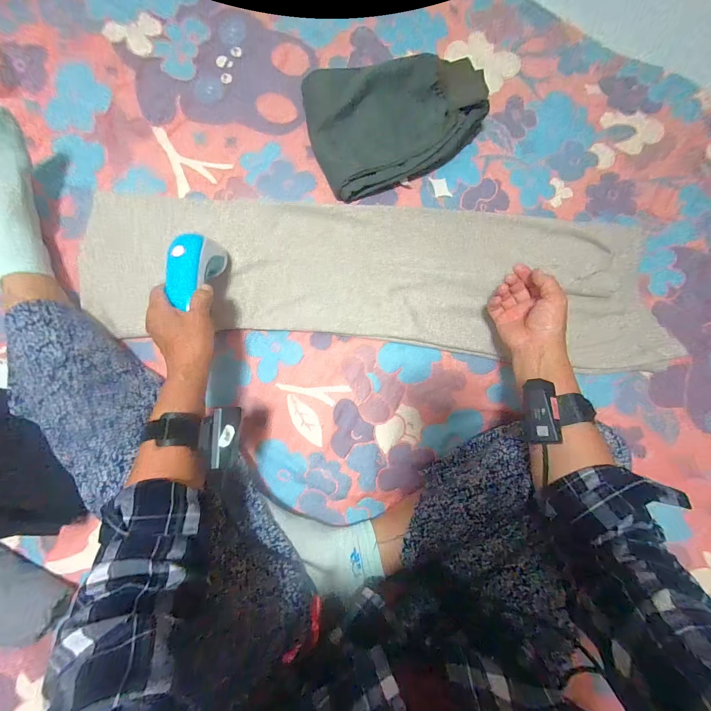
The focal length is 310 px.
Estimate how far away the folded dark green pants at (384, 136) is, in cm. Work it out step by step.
Edges: (309, 140), (489, 108)
Physical size ≈ 31.4 cm
Size in pixels = √((489 - 309)² + (140 - 108)²) = 183 px
Distance = focal length × physical size / size in pixels = 310 × 31.4 / 183 = 53.2 cm
